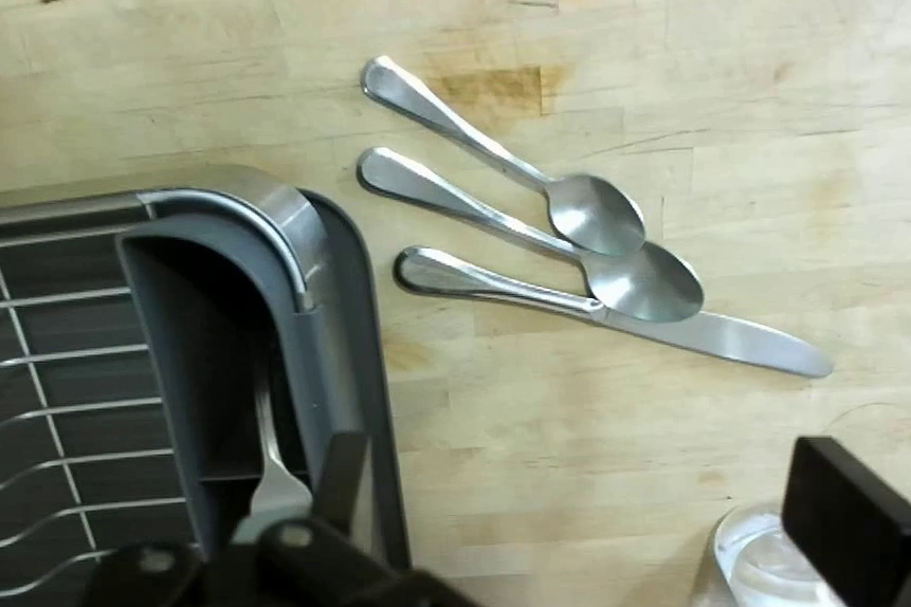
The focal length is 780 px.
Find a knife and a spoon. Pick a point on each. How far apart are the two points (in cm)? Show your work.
Knife: pixel (712, 334), depth ≈ 43.2 cm
Spoon: pixel (641, 281), depth ≈ 42.1 cm
Gap across the image ≈ 5.1 cm
Depth gap = 43.2 - 42.1 = 1.1 cm
Distance = √(gap across the image² + depth gap²) = √(5.1² + 1.1²) = 5.2 cm
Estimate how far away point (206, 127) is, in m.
0.41
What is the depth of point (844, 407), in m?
0.45
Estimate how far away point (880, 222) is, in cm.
40.5
